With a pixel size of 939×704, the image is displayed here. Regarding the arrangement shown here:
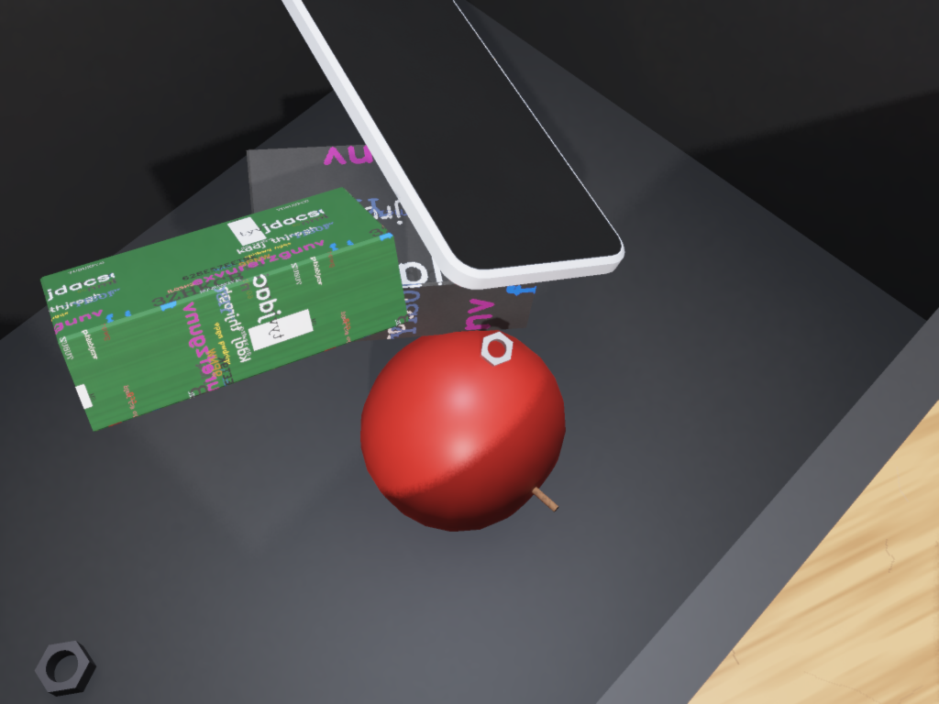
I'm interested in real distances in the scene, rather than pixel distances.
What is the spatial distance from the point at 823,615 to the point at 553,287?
166 mm

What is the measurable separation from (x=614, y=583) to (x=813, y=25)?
0.213 metres

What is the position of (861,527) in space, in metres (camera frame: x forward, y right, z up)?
(0.401, 0.149, -0.067)

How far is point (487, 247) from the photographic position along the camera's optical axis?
0.325 m

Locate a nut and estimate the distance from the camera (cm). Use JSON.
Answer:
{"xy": [52, 661], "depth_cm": 36.6}

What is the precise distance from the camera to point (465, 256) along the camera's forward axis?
318 mm

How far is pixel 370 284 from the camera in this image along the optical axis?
0.965ft

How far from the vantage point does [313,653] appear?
373 millimetres

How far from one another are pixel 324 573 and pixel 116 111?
19.0 centimetres

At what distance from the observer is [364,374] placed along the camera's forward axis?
1.393 feet

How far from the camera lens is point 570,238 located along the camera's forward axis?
1.130 ft

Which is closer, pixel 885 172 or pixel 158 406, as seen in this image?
pixel 158 406

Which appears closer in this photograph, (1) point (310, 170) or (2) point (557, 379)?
(1) point (310, 170)

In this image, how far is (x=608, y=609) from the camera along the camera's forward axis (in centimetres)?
38.0

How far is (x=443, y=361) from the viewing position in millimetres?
347

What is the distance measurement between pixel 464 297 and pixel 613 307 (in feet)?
0.371

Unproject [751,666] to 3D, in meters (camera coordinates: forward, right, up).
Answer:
(0.376, 0.100, -0.112)

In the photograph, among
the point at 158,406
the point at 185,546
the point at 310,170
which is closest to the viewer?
the point at 158,406
